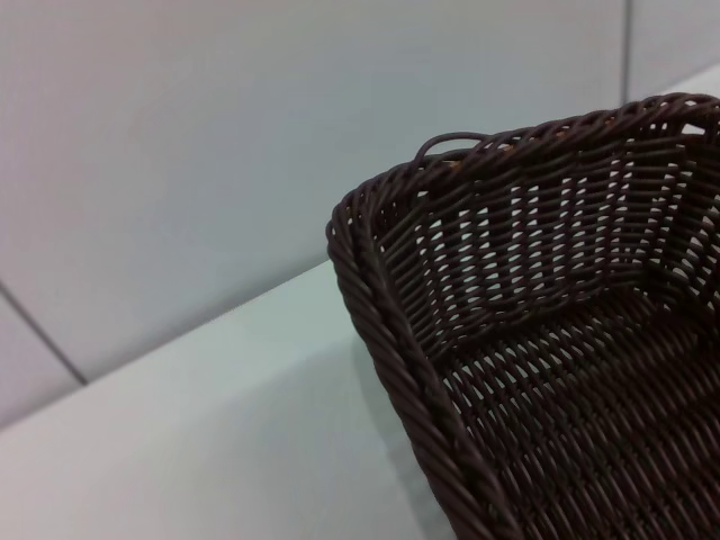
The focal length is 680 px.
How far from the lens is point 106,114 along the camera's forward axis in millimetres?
387

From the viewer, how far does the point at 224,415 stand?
1.501 ft

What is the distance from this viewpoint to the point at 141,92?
0.389 meters

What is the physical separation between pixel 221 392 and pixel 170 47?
8.91 inches

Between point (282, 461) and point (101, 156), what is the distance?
0.211 meters

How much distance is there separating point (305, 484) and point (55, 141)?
0.242 m

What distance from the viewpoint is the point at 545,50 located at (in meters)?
0.516

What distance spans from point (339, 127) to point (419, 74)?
67 mm

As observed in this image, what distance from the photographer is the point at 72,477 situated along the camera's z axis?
1.495ft

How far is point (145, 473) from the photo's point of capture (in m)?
0.442

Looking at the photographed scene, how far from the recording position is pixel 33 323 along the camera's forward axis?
45.5 centimetres

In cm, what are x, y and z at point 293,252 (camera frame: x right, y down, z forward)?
(-4.6, -1.6, 52.4)

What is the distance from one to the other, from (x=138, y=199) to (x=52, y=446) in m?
0.188

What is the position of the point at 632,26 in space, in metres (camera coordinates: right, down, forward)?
(0.219, -0.193, 0.542)

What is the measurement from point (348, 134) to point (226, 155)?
8.8cm

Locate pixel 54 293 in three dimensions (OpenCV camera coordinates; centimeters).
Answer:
(-19.3, 1.3, 44.8)

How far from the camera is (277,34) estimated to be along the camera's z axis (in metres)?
0.407

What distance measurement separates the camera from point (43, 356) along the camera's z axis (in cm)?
47.6
